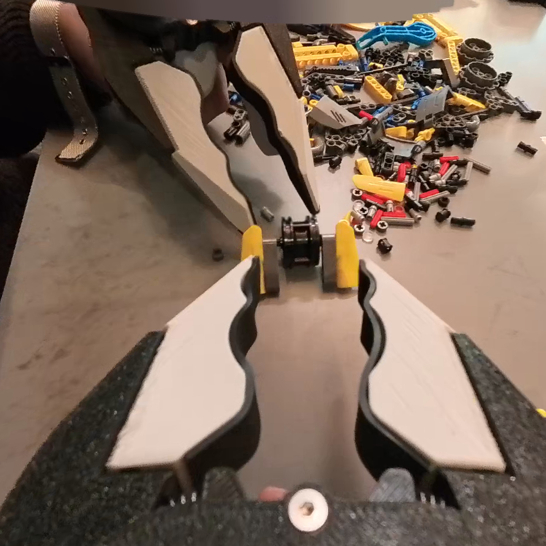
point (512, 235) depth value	22.2 cm
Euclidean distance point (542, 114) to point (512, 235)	17.3 cm
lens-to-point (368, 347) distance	11.6 cm
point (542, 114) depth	30.4 cm
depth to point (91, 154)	27.9 cm
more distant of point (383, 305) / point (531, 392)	point (531, 392)
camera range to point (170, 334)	9.5 cm
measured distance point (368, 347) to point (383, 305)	2.3 cm
